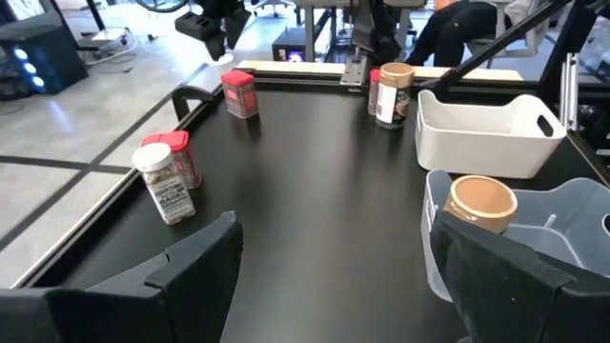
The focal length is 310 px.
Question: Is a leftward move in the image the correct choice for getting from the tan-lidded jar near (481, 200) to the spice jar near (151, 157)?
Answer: Yes.

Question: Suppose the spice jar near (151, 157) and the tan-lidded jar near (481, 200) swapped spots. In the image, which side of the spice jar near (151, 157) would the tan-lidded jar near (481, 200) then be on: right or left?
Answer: Left.

